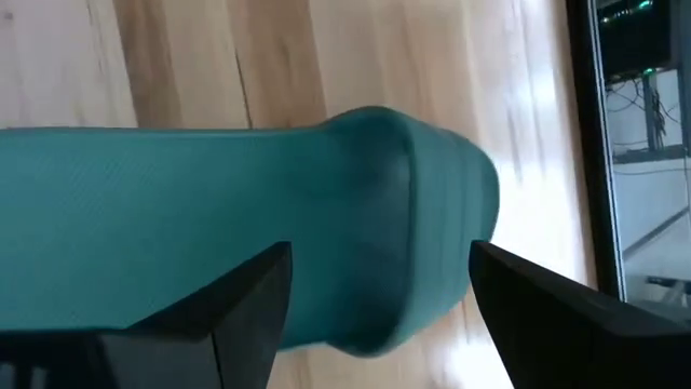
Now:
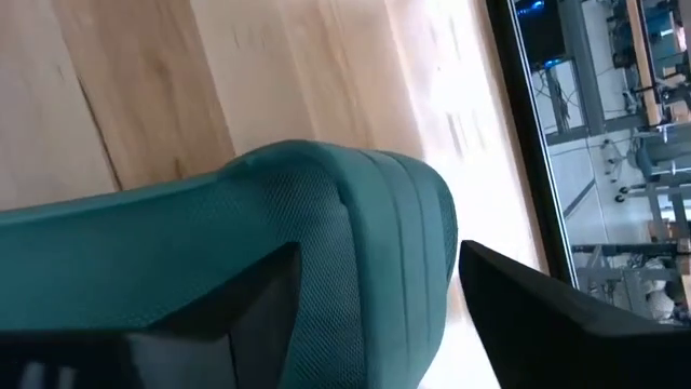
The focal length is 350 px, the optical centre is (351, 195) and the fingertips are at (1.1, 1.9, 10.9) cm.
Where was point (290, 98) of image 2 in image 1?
[372, 80]
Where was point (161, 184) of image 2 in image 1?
[275, 129]
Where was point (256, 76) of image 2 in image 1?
[349, 60]
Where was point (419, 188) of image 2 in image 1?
[468, 169]
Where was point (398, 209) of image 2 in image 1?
[447, 182]
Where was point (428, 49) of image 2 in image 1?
[497, 47]
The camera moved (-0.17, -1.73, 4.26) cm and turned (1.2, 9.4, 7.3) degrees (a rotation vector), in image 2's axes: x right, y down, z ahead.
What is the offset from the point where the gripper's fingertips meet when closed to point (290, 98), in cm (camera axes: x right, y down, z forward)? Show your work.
Match in image 1: (372, 80)
Lens distortion: small
Without the rotation = (372, 80) rotated by (-1.2, -9.4, -7.3) degrees = (300, 89)
Parallax in x = 300 - 290 = 10 px
Pixels from centre = 300 - 351 = -51 px
Depth = (focal length * move right - pixels from centre * move ahead) / parallax = (350 * (-0.17) - (-51) * 4.26) / 10 = (-59.5 - (-217.26)) / 10 = 157.76 / 10 = 15.8 cm
Right of the camera = (x - centre x) * depth / focal length = (290 - 351) * 15.8 / 350 = -2.8 cm
Down from the camera = (y - centre y) * depth / focal length = (98 - 195) * 15.8 / 350 = -4.4 cm
From the fingertips = (right, down, depth) - fingertips = (-2.8, -4.4, 15.8) - (1.1, 1.9, 10.9) = (-3.9, -6.3, 4.9) cm
Between the fingers? no
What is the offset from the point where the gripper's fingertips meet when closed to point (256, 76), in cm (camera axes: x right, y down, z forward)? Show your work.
Match in image 1: (349, 60)
Lens distortion: small
Without the rotation = (349, 60) rotated by (-1.2, -9.4, -7.3) degrees = (274, 71)
Parallax in x = 274 - 256 = 18 px
Pixels from centre = 274 - 351 = -77 px
Depth = (focal length * move right - pixels from centre * move ahead) / parallax = (350 * (-0.17) - (-77) * 4.26) / 18 = (-59.5 - (-328.02)) / 18 = 268.52 / 18 = 14.9 cm
Right of the camera = (x - centre x) * depth / focal length = (256 - 351) * 14.9 / 350 = -4.0 cm
Down from the camera = (y - centre y) * depth / focal length = (76 - 195) * 14.9 / 350 = -5.1 cm
From the fingertips = (right, down, depth) - fingertips = (-4.0, -5.1, 14.9) - (1.1, 1.9, 10.9) = (-5.1, -7.0, 4.0) cm
Between the fingers? no
